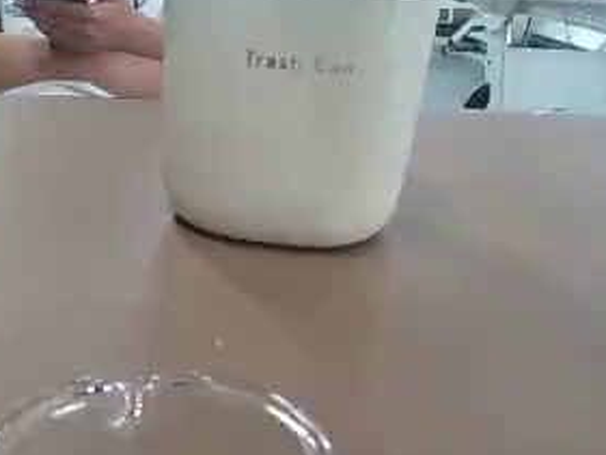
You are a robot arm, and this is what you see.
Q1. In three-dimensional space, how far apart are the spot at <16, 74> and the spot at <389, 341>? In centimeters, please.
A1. Approximately 90.9 cm

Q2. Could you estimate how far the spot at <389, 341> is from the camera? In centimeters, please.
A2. Approximately 33.9 cm

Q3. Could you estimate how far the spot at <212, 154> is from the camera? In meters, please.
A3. Approximately 0.402 m

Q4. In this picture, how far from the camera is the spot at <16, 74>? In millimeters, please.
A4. Approximately 1105 mm

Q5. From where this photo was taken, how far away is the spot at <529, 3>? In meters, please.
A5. Approximately 2.304 m

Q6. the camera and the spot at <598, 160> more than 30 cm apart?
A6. Yes

